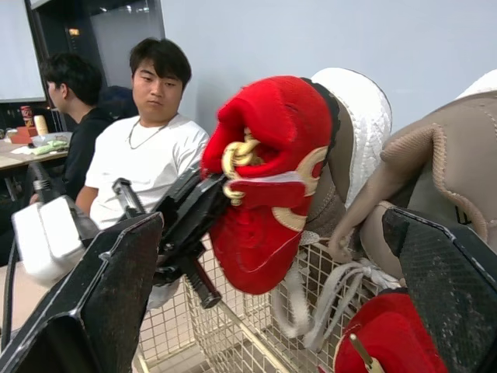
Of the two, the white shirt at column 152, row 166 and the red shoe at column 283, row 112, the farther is the white shirt.
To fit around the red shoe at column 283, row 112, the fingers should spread 69 millimeters.
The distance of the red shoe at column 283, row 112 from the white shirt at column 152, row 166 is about 858 millimeters.
